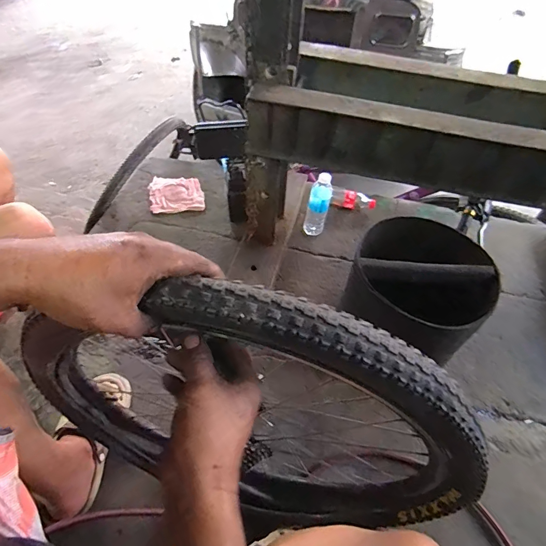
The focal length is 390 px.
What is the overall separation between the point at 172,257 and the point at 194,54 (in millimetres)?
2455

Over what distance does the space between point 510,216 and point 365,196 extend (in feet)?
1.732

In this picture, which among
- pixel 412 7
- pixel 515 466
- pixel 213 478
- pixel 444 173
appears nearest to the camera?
pixel 213 478

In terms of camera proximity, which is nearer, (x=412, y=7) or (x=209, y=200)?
(x=209, y=200)

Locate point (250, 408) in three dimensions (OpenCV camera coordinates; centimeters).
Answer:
(-1.9, 11.8, 33.6)

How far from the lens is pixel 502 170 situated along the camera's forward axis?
71.9 centimetres

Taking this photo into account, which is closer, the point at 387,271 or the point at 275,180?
the point at 387,271

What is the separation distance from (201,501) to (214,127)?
992 mm

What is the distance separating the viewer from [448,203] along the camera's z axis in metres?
1.418

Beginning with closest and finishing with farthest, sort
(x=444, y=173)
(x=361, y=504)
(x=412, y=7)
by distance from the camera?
(x=361, y=504) < (x=444, y=173) < (x=412, y=7)

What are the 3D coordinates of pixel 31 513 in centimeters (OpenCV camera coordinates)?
(-29.5, 29.4, 47.5)

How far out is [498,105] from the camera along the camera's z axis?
813 millimetres

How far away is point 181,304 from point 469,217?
3.332 feet

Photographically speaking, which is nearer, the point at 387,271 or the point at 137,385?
the point at 387,271

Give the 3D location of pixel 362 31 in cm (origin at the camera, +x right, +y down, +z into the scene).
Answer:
(49.9, -134.2, 216.0)

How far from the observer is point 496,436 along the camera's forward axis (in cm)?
90.0

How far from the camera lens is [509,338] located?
103.0cm

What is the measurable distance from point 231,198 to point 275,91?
0.486 m

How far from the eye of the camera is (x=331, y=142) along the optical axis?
76.5cm

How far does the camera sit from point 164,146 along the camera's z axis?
148.5 centimetres

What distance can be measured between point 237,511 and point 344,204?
1.122 m

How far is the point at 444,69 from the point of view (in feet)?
2.728

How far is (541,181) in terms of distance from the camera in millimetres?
723
